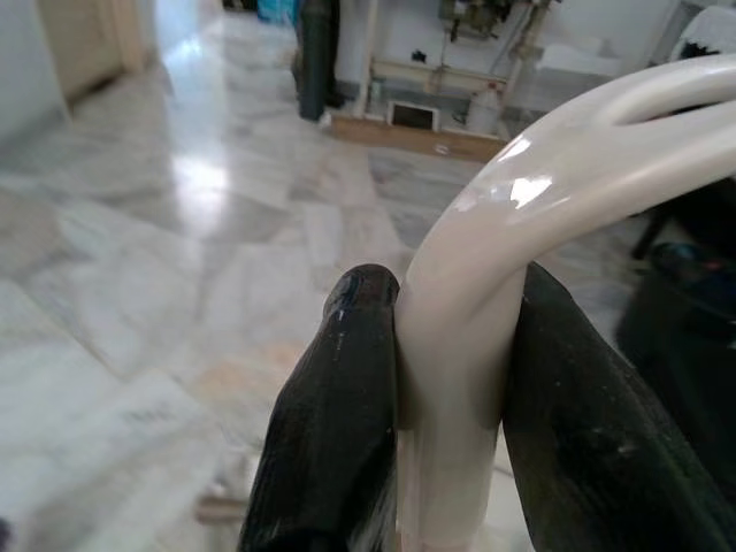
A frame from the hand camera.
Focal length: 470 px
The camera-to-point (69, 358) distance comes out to 0.95 metres.
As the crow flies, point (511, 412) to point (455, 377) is 0.01 metres.
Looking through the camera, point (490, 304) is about 0.06 metres away.
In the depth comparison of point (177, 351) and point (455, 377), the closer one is point (455, 377).
